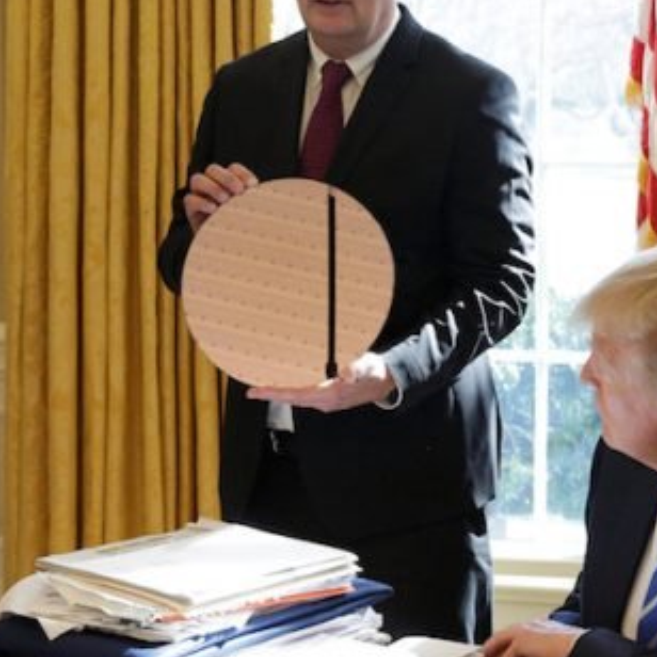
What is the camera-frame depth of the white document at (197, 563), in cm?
147.2
